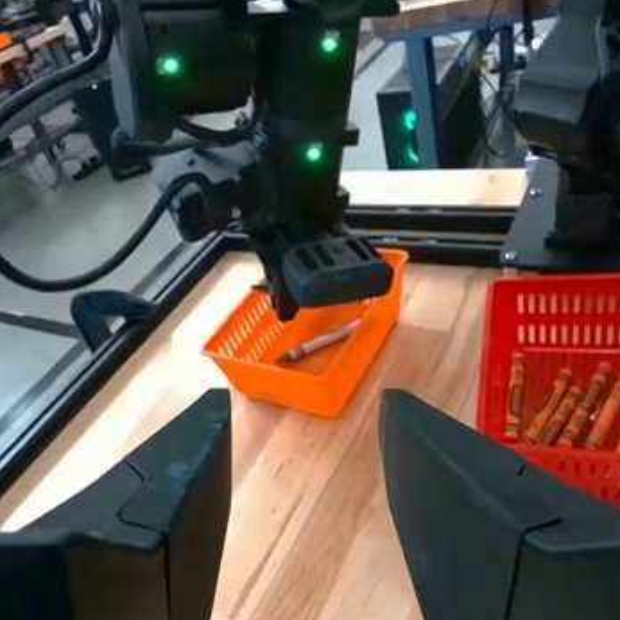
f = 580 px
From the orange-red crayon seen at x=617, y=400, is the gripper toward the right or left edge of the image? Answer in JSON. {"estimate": "left"}
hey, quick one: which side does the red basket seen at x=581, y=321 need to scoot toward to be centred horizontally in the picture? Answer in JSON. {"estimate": "left"}
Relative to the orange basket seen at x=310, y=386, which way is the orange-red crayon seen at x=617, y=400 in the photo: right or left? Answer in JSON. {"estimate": "right"}
